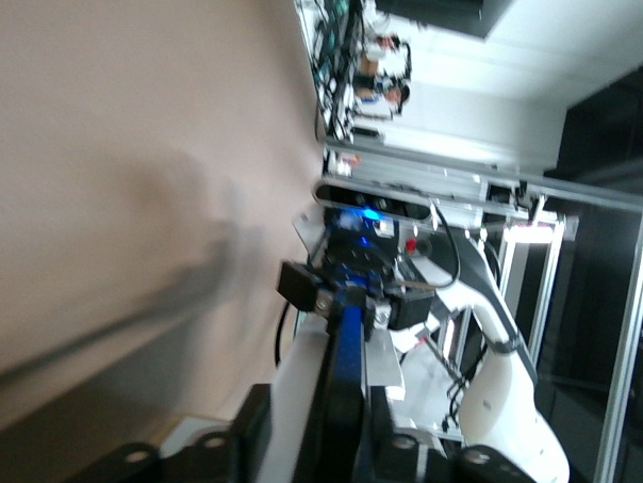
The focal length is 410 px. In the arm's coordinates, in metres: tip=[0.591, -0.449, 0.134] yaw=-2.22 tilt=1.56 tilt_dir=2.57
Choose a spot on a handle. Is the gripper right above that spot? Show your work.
Handle: pixel (343, 342)
Going straight down, the gripper lands: left of the picture
Offset right in the picture: about 0.026 m
Offset up in the picture: about -0.004 m
Picture right, in the arm's axes = (cos(yaw), sin(yaw)) = (cos(-2.22), sin(-2.22)) = (-0.605, -0.797)
Picture up, in the arm's axes = (-sin(yaw), cos(yaw)) = (0.797, -0.605)
Move = offset right * picture right + offset up * picture up = 0.026 * (-0.605, -0.797) + (-0.004) * (0.797, -0.605) = (-0.019, -0.018) m
Goal = tip + move = (0.591, -0.449) + (-0.019, -0.018) = (0.572, -0.467) m
Distance to move = sqrt((-0.019)^2 + (-0.018)^2) = 0.026 m
Lined up (within 0.02 m)? 0.026 >= 0.02, so no
